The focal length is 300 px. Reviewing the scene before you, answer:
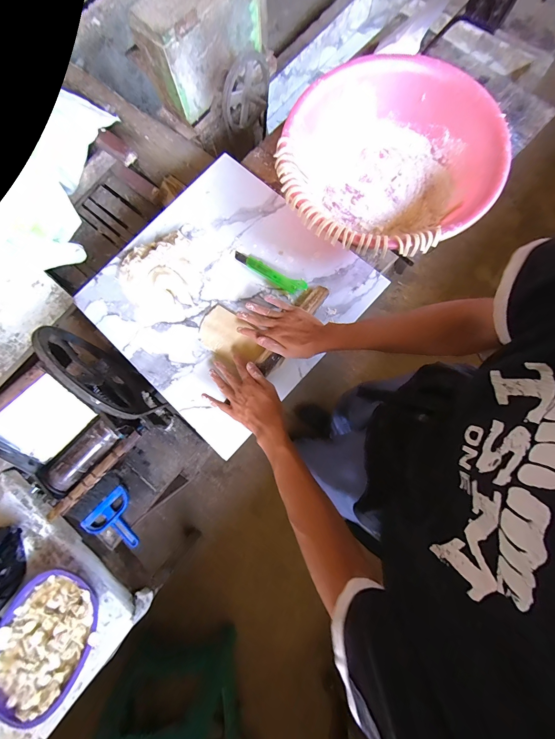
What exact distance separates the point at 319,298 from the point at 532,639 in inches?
20.26

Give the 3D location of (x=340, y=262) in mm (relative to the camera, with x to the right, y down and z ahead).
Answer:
(136, -238, 641)

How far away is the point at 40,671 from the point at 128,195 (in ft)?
4.598

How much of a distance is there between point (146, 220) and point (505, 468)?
129.6 cm

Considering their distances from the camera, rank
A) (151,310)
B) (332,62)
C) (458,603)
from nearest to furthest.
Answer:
(458,603), (151,310), (332,62)

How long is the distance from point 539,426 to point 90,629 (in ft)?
3.128

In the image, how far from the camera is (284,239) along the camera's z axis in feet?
2.120

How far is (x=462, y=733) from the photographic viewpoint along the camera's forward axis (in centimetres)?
19.4

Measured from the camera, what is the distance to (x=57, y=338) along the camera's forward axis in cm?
60.4

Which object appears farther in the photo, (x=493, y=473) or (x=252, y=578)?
(x=252, y=578)

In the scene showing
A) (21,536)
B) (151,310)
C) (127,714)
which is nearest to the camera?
(151,310)

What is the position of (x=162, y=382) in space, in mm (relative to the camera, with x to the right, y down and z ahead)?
(-238, 21, 619)

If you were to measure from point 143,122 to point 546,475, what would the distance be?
1345 mm

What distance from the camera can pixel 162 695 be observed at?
1.220m

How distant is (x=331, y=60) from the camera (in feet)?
5.325

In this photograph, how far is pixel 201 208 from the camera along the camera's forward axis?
0.669 meters

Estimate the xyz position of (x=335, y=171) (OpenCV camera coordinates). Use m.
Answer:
(0.130, -0.452, 0.650)

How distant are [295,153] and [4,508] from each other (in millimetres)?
1151

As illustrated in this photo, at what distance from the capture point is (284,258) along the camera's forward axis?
0.639m

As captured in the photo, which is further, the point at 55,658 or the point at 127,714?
the point at 127,714

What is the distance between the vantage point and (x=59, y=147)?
0.827 metres

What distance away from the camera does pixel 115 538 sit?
81.0cm

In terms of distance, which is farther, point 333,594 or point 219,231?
point 219,231
